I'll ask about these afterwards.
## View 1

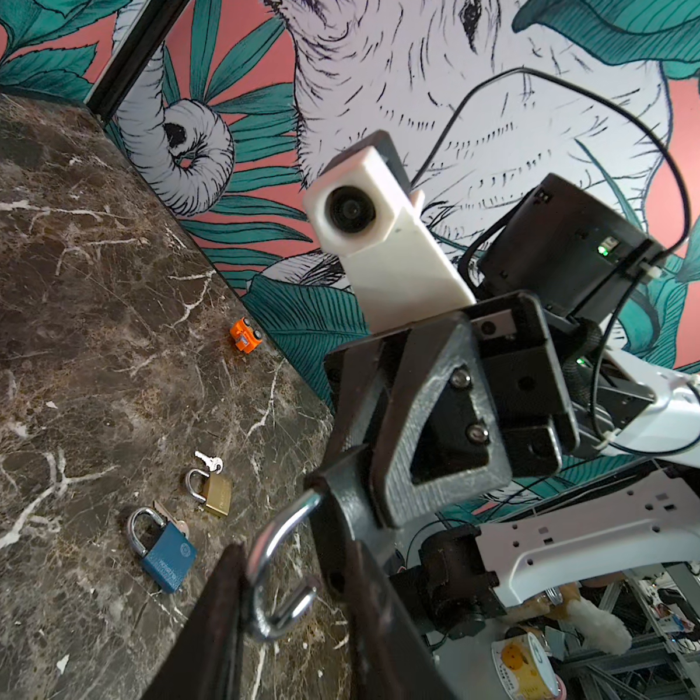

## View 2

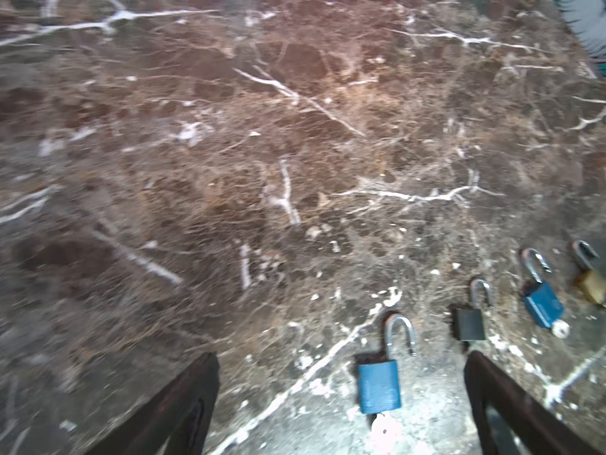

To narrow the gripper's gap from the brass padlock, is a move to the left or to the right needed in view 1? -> left
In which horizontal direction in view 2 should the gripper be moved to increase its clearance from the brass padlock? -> left
